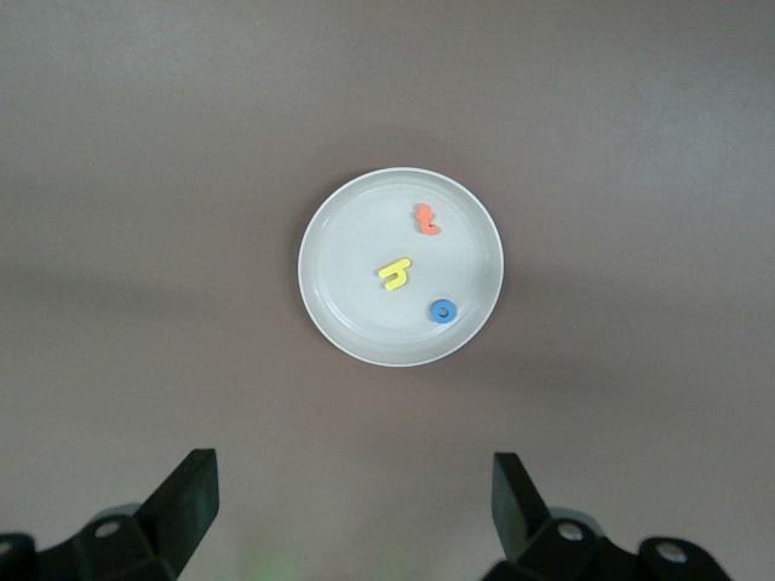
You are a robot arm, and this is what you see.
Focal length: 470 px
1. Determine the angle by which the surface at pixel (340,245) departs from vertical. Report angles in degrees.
80
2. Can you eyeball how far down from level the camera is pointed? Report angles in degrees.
73
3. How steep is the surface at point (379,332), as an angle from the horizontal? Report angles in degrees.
19
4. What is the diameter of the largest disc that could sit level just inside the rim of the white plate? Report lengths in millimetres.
189
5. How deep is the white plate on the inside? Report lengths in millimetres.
19
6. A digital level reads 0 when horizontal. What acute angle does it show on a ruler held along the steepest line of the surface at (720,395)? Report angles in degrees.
0
